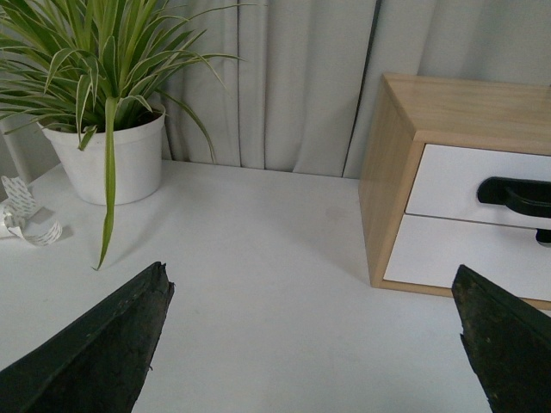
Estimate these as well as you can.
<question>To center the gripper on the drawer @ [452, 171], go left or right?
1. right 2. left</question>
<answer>1. right</answer>
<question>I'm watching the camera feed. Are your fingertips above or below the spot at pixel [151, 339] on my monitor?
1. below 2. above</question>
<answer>2. above</answer>
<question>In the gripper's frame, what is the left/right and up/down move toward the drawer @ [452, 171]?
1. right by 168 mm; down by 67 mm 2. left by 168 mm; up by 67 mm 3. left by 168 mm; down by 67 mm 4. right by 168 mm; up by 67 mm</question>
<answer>1. right by 168 mm; down by 67 mm</answer>
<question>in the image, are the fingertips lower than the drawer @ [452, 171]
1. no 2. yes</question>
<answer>2. yes</answer>
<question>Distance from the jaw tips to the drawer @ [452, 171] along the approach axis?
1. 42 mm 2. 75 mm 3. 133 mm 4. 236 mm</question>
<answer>4. 236 mm</answer>
